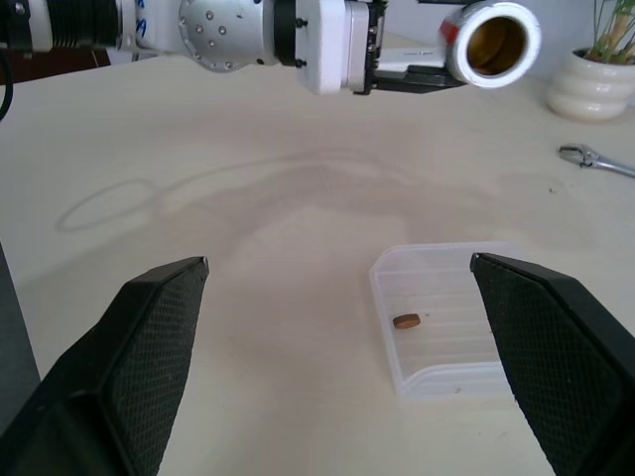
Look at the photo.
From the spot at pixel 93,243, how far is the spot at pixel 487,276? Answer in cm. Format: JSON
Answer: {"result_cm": 34.6}
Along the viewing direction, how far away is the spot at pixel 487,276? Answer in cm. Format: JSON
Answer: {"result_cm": 9.6}
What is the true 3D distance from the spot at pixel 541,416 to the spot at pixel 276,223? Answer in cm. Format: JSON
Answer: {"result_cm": 31.0}
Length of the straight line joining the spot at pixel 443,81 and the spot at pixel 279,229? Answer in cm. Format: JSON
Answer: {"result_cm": 18.8}
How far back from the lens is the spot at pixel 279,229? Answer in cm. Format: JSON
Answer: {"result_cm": 36.4}
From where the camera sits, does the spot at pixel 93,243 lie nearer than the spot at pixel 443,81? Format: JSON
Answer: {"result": false}
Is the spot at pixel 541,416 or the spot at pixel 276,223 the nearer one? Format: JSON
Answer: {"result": "spot at pixel 541,416"}
